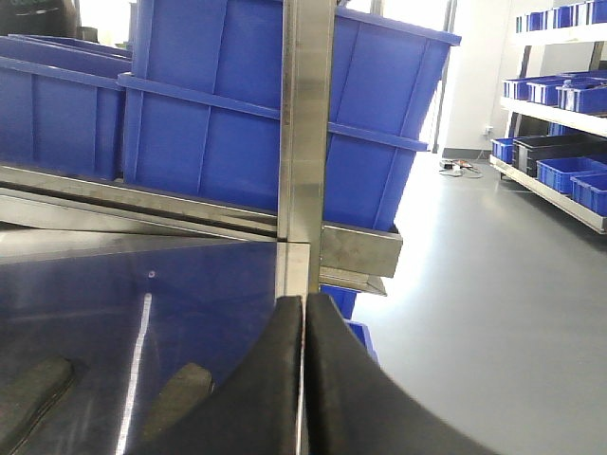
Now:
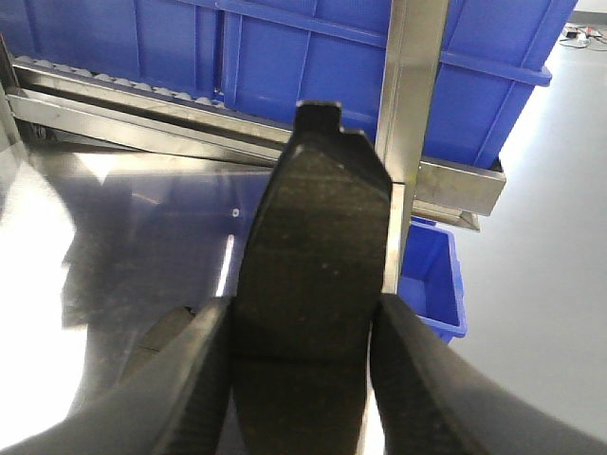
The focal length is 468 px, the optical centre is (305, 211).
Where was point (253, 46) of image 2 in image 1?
[154, 123]
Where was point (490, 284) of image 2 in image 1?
[412, 388]
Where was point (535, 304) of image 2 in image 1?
[457, 404]
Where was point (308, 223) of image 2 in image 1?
moved
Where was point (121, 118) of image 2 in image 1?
[8, 194]
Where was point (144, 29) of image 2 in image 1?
[41, 112]
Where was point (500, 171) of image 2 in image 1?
[397, 232]
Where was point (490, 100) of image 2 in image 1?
[379, 166]
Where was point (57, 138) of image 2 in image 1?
out of view
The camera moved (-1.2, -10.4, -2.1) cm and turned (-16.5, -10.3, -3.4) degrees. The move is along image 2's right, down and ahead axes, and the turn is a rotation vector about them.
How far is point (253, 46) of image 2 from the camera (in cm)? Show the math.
Match in image 1: (154, 123)
Lens distortion: small
With the camera's turn undone = (154, 123) rotated by (16.5, 10.3, 3.4) degrees = (242, -29)
Disparity in y = -29 − 46 = -75 px
Pixels from centre = -29 − 211 = -240 px
Depth = (focal length × move down − pixels from centre × move ahead) / disparity = (468 × (-10.4) − (-240) × (-2.1)) / (-75) = (-4867.2 − 504) / (-75) = -5371.2 / (-75) = 71.6 cm
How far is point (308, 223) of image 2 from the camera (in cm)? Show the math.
Match in image 1: it moved, so can't triangulate
Depth ≈ 10.7 cm
